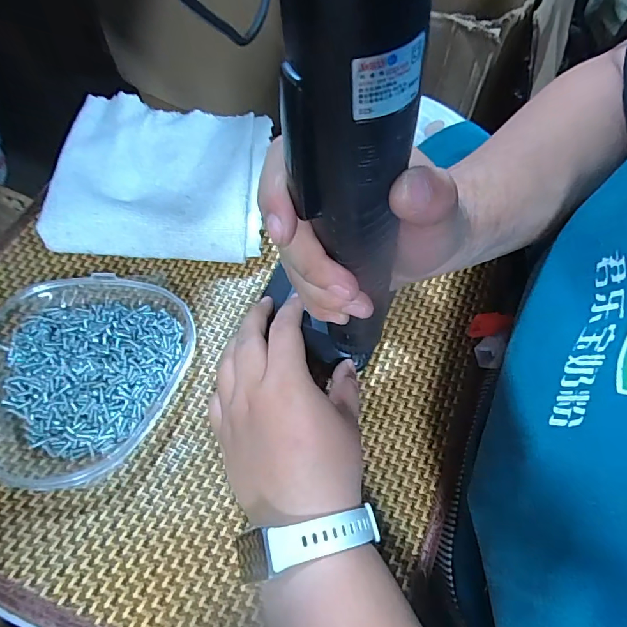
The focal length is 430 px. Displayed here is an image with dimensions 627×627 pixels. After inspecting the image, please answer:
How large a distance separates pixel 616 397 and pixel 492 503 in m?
0.072

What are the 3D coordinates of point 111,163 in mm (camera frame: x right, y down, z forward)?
(-161, -120, 344)

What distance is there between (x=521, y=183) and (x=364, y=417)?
17.4cm

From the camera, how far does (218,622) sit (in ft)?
0.769

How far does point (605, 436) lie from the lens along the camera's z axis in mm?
165

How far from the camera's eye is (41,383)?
29.2cm

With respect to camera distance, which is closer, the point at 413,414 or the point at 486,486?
the point at 486,486

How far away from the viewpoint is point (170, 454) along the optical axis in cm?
28.1

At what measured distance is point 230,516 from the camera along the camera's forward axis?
0.262 m

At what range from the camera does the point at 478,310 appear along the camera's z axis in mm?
332

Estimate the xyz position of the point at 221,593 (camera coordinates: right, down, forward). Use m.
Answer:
(-0.052, 0.157, 0.241)

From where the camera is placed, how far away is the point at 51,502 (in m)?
0.263

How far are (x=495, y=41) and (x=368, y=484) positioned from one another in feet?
1.429

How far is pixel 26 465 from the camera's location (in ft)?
0.890

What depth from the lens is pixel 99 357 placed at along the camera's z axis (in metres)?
0.295

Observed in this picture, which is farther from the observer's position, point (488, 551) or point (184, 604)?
point (184, 604)

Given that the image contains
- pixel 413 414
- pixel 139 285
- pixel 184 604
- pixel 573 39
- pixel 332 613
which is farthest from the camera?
pixel 573 39

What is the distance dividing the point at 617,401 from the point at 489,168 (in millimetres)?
139

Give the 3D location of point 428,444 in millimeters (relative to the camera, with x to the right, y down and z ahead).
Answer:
(77, 88, 289)

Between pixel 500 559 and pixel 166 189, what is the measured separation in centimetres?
33.1

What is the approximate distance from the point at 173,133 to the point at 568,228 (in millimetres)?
307

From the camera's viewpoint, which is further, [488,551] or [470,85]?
[470,85]

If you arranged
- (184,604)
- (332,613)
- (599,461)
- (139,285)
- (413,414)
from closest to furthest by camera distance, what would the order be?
(599,461) < (332,613) < (184,604) < (413,414) < (139,285)
